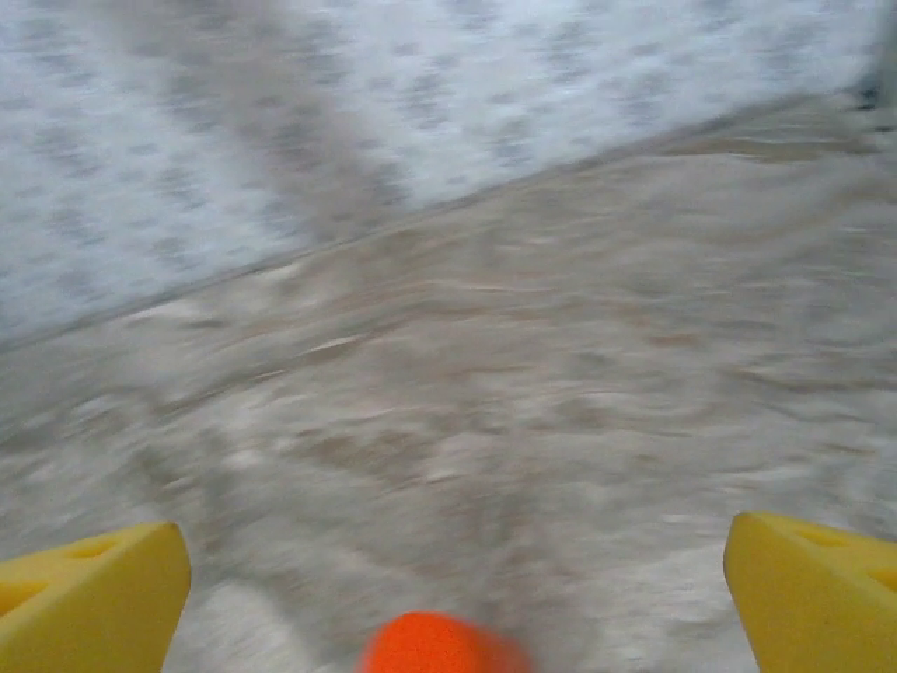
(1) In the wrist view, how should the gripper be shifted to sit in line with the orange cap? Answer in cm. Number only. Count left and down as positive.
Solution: 1.2, 13.4
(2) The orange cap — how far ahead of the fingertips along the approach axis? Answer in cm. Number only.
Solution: 7.8
